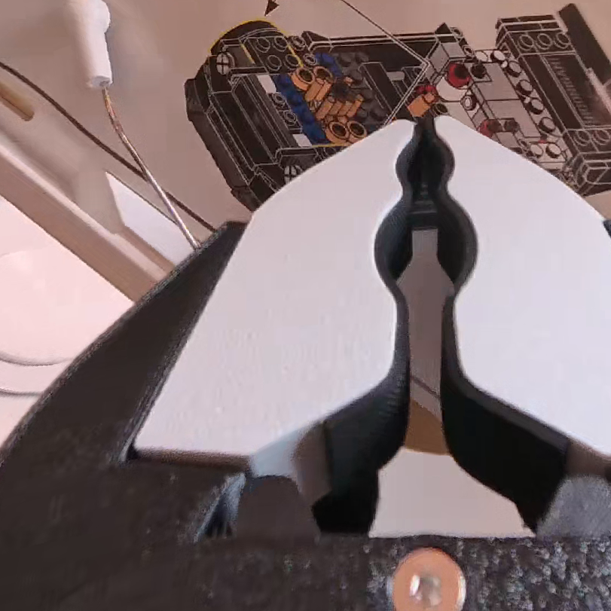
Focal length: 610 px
Which one is more distant from the lens: pixel (83, 33) or pixel (386, 509)? pixel (386, 509)
Which one is more distant from the lens: pixel (148, 323) or pixel (272, 167)? pixel (272, 167)
Which one is more distant from the lens: pixel (291, 53) or pixel (319, 213)? pixel (291, 53)
